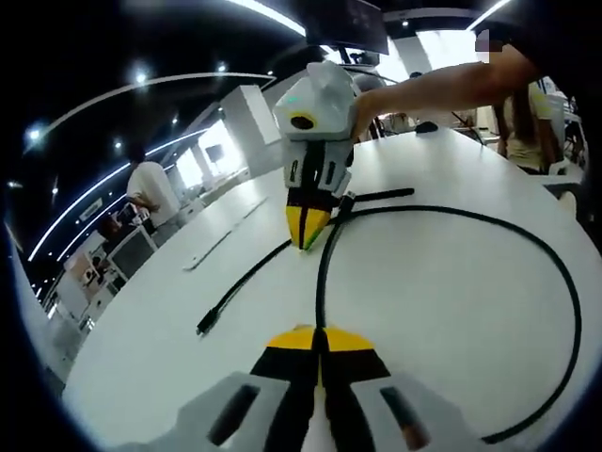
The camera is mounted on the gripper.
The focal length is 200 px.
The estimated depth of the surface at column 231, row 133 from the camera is 3.6 m.
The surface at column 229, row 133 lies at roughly 3.6 m from the camera.
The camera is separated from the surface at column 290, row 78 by 3.7 m.
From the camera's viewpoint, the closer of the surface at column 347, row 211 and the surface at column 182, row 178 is the surface at column 347, row 211.
